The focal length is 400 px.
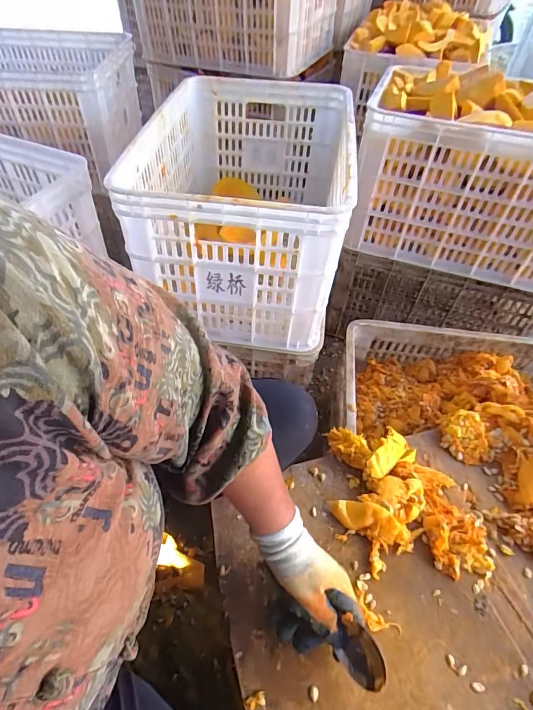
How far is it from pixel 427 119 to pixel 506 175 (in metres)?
0.171

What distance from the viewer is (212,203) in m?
0.544

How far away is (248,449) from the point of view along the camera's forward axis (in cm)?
37.0

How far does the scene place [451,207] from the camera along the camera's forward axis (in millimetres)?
809

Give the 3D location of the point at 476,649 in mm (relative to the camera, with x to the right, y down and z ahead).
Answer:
(228, 330, 454)

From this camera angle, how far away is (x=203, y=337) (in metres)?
0.335

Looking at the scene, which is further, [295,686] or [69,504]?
[295,686]

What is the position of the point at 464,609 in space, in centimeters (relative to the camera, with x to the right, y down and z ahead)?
(22.7, 30.1, 47.9)

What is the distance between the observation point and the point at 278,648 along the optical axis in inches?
17.28

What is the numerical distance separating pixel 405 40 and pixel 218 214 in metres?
0.807

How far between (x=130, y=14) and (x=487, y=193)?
1.465 m

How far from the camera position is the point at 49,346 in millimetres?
166

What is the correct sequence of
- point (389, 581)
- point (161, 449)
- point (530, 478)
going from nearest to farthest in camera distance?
point (161, 449), point (389, 581), point (530, 478)

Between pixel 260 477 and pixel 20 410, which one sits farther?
pixel 260 477

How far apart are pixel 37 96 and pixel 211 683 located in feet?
4.009

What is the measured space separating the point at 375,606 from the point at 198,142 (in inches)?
38.87

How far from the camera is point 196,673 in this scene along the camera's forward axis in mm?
644

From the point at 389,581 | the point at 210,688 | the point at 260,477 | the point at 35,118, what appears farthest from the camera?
the point at 35,118

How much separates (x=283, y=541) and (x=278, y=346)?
1.294 ft

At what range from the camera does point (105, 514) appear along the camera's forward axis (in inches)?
8.99

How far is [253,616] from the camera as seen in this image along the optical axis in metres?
0.459

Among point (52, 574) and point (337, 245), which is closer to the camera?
point (52, 574)

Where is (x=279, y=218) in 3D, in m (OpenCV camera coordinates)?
(0.011, -0.184, 0.547)
